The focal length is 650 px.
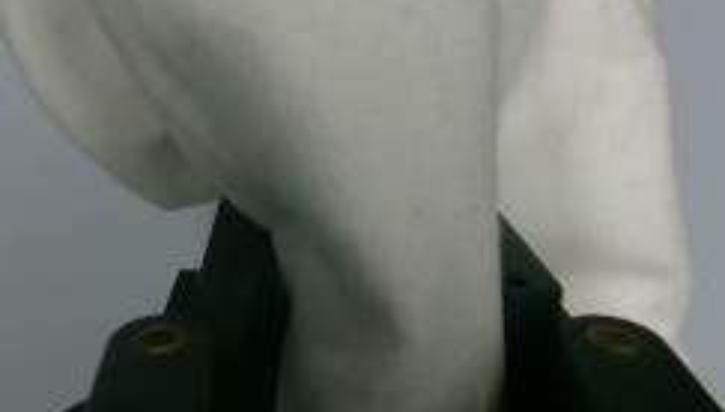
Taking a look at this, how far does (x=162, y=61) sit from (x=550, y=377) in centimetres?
5.7

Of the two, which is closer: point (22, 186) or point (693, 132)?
point (22, 186)

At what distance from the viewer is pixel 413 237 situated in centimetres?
6.8

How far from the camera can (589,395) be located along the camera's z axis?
0.07m

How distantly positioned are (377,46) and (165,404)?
0.132 feet

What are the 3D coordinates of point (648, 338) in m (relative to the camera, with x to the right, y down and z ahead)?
(0.032, 0.015, 0.076)

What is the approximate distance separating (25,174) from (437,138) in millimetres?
152

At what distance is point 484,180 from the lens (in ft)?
0.23

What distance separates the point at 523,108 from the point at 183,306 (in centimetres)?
8.9

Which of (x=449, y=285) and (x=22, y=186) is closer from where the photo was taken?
(x=449, y=285)

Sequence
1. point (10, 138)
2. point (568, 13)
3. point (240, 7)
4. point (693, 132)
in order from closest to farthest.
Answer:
point (240, 7)
point (568, 13)
point (10, 138)
point (693, 132)

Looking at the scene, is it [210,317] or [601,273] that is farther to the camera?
[601,273]

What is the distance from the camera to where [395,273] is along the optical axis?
0.225 ft

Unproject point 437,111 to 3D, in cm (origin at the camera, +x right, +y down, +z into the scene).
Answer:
(0.7, -0.9, 6.6)

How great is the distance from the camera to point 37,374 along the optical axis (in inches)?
6.95

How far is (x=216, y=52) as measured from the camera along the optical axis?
0.07 metres

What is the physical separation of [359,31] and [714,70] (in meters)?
0.26

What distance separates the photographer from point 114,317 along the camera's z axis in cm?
18.5

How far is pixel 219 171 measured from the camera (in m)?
0.08

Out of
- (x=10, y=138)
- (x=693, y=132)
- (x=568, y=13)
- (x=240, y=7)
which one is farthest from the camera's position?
(x=693, y=132)

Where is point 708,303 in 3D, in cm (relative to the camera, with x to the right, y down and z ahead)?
(13.7, 3.9, 27.3)

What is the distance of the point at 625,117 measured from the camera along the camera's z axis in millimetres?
146

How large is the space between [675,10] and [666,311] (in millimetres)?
166
